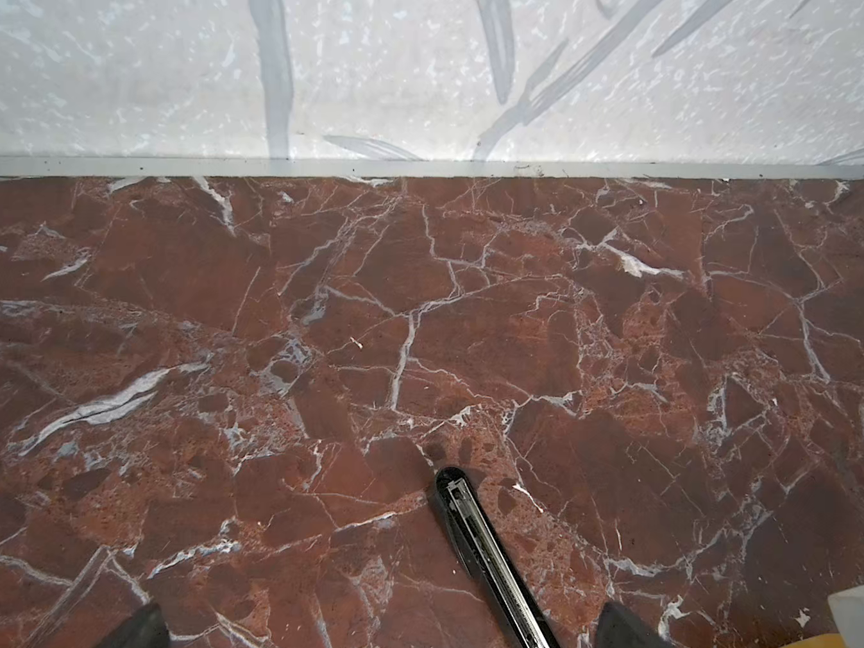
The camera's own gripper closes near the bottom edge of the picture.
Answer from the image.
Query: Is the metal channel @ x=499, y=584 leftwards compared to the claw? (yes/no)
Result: no
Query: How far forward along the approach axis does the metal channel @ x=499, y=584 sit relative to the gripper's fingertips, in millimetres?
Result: 125 millimetres
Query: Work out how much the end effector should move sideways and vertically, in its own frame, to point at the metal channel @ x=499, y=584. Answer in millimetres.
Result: right by 76 millimetres, down by 138 millimetres
